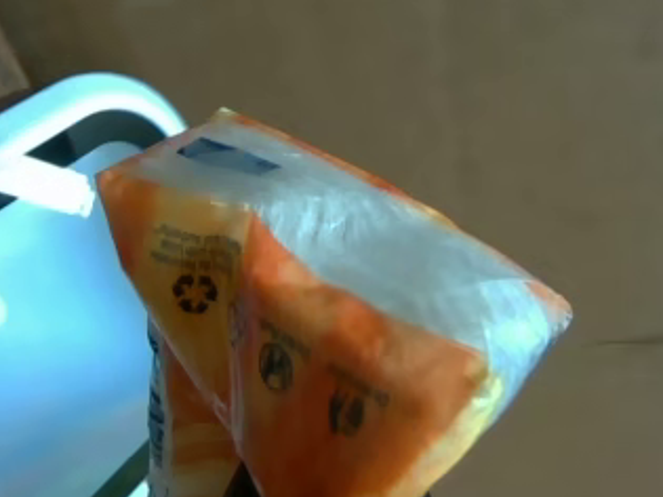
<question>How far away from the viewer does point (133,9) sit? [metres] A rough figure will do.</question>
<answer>0.22 metres</answer>
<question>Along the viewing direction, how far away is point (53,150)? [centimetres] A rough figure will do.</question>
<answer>13 centimetres</answer>
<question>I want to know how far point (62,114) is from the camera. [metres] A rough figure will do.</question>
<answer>0.13 metres</answer>
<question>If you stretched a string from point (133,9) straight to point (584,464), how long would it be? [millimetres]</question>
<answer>238 millimetres</answer>
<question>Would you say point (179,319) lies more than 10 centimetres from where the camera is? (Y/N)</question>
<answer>N</answer>
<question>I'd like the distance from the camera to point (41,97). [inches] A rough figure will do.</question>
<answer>5 inches</answer>
